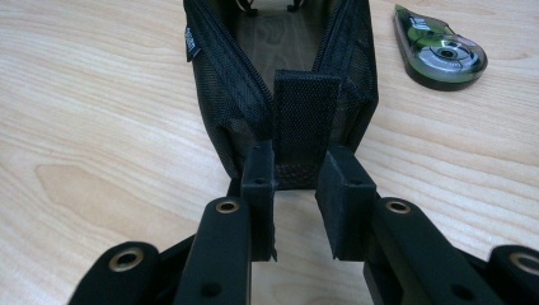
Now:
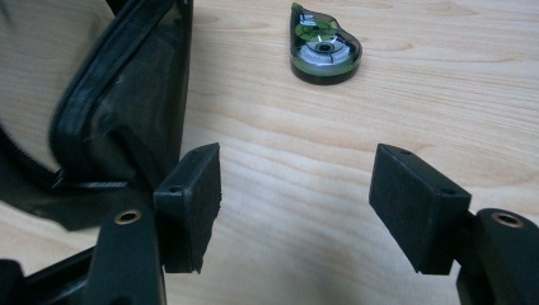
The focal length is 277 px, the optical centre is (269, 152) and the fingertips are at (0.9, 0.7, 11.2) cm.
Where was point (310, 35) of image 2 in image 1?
[431, 40]
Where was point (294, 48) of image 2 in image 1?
[409, 52]
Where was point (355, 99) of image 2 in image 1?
[481, 107]
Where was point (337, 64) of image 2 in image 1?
[464, 71]
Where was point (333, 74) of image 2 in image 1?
[457, 81]
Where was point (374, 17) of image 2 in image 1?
[479, 23]
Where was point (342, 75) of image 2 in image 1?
[465, 83]
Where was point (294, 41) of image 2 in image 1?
[406, 44]
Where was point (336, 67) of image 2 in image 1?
[461, 75]
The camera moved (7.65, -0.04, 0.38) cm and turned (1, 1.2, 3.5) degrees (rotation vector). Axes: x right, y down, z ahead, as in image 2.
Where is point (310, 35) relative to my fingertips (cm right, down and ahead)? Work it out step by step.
Match in image 1: (431, 40)
Lens distortion: small
Without the rotation = (431, 40) rotated by (-1, -1.2, -3.5) degrees = (415, 38)
Disparity in x = 415 - 310 = 105 px
Pixels from centre = 415 - 269 = 146 px
Depth = (focal length * move right - pixels from centre * move ahead) / disparity = (277 * 7.65 - 146 * 0.38) / 105 = (2119.05 - 55.48) / 105 = 2063.57 / 105 = 19.7 cm
Right of the camera = (x - centre x) * depth / focal length = (310 - 269) * 19.7 / 277 = 2.9 cm
Down from the camera = (y - centre y) * depth / focal length = (35 - 152) * 19.7 / 277 = -8.3 cm
From the fingertips = (right, down, depth) - fingertips = (2.9, -8.3, 19.7) - (0.9, 0.7, 11.2) = (2.0, -9.0, 8.5) cm
Between the fingers? no
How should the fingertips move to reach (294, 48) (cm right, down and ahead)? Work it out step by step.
Match in image 1: (409, 52)
Lens distortion: small
Without the rotation = (409, 52) rotated by (-1, -1.2, -3.5) degrees = (395, 50)
Disparity in x = 395 - 294 = 101 px
Pixels from centre = 395 - 269 = 126 px
Depth = (focal length * move right - pixels from centre * move ahead) / disparity = (277 * 7.65 - 126 * 0.38) / 101 = (2119.05 - 47.88) / 101 = 2071.17 / 101 = 20.5 cm
Right of the camera = (x - centre x) * depth / focal length = (294 - 269) * 20.5 / 277 = 1.9 cm
Down from the camera = (y - centre y) * depth / focal length = (48 - 152) * 20.5 / 277 = -7.7 cm
From the fingertips = (right, down, depth) - fingertips = (1.9, -7.7, 20.5) - (0.9, 0.7, 11.2) = (1.0, -8.4, 9.3) cm
Between the fingers? no
